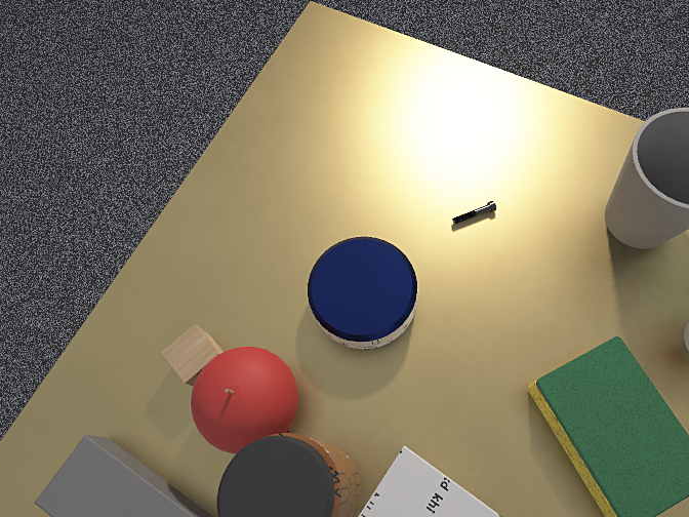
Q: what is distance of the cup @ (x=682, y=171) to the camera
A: roughly 16.6 inches
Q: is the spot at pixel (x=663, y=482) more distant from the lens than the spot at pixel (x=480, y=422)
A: nope
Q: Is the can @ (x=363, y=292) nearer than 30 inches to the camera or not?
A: yep
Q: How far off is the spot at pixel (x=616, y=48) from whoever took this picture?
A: roughly 53.9 inches
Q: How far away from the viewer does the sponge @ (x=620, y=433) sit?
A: roughly 14.3 inches
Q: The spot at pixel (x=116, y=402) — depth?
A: roughly 17.5 inches
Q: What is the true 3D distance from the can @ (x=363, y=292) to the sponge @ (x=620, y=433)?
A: roughly 8.0 inches
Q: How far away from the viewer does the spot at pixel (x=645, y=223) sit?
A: roughly 15.6 inches
